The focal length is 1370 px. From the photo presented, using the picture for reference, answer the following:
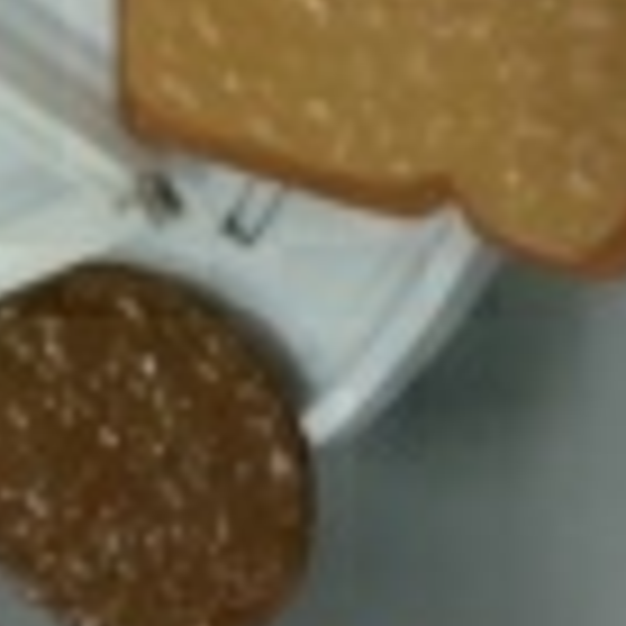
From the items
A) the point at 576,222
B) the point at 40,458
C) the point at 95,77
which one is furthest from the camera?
the point at 40,458

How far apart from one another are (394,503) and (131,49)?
0.575 feet

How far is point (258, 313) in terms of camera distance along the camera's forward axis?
223mm

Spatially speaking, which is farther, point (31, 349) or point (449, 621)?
point (449, 621)

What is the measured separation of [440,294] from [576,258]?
30 millimetres

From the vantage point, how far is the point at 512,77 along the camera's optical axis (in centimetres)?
17.0

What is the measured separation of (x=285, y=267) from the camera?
0.716ft

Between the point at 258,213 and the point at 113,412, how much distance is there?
4.5cm

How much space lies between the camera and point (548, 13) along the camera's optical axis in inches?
6.47

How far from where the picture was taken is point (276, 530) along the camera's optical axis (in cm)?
22.6

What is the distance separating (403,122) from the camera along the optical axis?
0.179 meters

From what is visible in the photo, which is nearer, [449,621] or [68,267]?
[68,267]

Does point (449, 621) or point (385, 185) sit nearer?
point (385, 185)

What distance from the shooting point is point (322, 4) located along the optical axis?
177 millimetres

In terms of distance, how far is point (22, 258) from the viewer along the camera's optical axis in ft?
0.738

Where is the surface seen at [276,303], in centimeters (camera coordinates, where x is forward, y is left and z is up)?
(22.2, 0.6, 0.1)

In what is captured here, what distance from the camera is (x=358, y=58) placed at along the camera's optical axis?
0.583 feet

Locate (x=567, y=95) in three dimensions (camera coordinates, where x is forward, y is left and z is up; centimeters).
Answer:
(16.8, -3.1, 2.6)

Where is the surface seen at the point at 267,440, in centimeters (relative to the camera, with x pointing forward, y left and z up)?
(22.2, 0.7, -2.1)

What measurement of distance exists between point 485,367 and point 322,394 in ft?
0.338

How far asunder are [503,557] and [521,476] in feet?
0.079

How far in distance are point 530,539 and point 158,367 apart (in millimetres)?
138

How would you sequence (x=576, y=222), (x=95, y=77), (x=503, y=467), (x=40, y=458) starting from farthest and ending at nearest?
1. (x=503, y=467)
2. (x=40, y=458)
3. (x=95, y=77)
4. (x=576, y=222)
